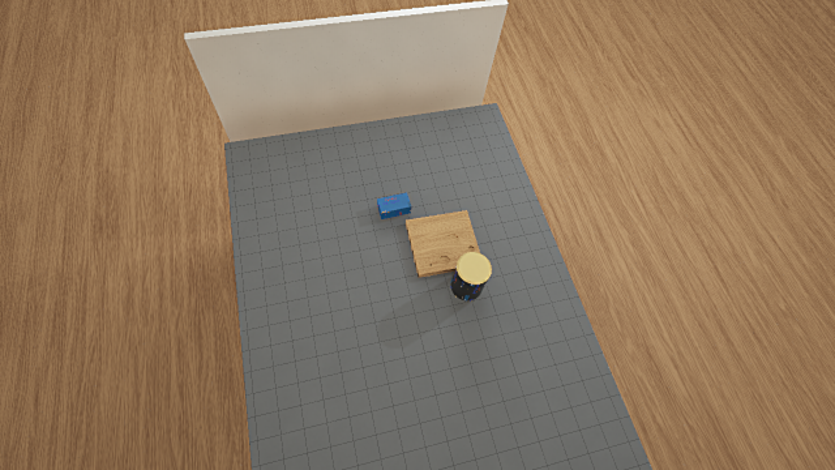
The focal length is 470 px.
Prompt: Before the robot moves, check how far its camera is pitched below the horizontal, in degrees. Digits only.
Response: 62

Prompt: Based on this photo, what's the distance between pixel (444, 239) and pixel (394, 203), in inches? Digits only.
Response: 5.9

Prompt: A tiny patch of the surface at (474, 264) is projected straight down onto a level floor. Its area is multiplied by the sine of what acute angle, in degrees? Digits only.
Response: 90

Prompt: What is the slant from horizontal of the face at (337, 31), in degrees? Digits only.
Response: 90

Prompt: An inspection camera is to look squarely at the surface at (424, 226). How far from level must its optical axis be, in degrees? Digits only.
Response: 90

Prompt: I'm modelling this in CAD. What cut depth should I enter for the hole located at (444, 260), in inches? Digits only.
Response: 0.2

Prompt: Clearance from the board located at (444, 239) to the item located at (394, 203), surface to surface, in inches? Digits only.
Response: 1.0

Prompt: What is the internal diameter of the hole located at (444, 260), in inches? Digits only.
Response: 0.9

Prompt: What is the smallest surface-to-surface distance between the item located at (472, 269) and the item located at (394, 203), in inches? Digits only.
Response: 7.6

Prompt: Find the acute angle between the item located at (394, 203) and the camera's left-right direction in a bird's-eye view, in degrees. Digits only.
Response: 16

